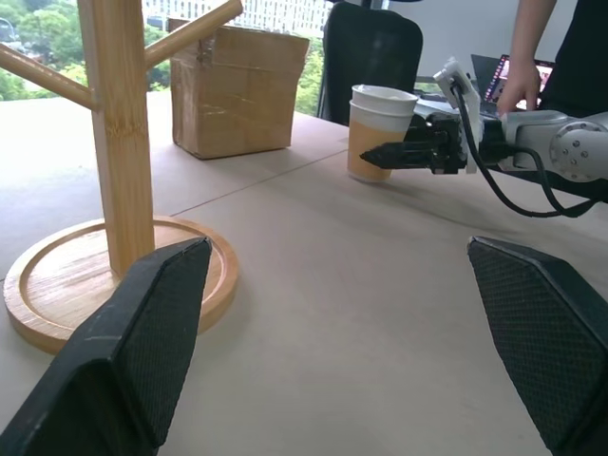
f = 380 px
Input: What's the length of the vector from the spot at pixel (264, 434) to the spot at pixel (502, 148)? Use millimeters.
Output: ~356mm.
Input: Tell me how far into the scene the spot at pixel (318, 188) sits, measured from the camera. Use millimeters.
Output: ~420mm.
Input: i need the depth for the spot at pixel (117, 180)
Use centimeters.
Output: ~19.4cm.
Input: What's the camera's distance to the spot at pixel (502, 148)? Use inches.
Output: ~14.9in.
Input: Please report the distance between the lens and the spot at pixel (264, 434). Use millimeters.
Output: ~152mm.
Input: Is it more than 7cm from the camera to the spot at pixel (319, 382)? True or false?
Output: True.
